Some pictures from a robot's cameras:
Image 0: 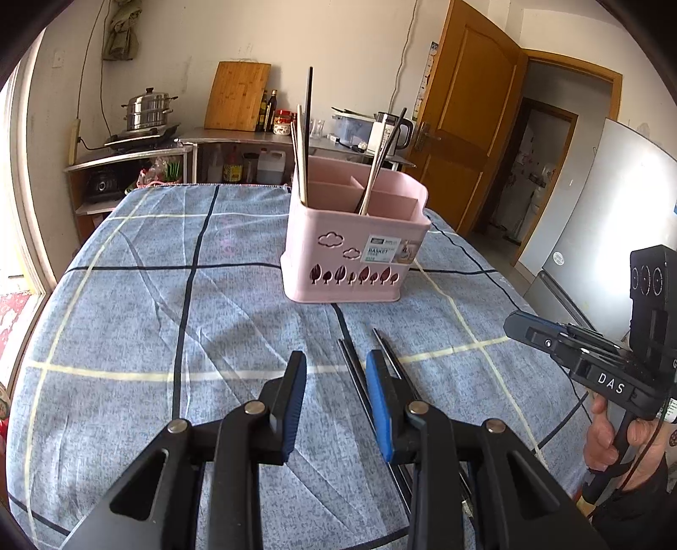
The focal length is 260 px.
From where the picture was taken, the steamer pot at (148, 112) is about 77.1 cm away.
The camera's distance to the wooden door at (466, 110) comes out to 116.9 cm.
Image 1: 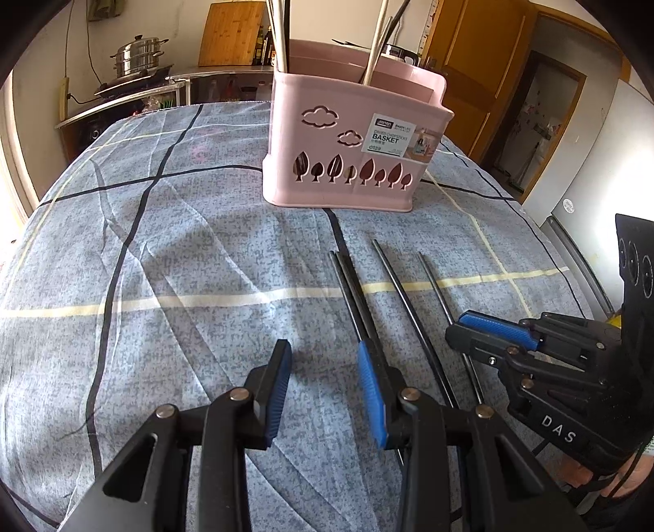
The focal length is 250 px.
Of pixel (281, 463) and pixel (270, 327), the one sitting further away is pixel (270, 327).
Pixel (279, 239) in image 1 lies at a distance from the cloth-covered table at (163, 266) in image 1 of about 8.3 cm.
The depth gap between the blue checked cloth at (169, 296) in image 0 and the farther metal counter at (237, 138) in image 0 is 73.1 cm.
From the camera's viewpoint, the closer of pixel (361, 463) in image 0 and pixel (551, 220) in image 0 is pixel (361, 463) in image 0.
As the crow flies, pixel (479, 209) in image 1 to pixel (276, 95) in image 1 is 28.1 cm.
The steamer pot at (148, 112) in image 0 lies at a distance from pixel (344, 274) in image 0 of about 130.7 cm.
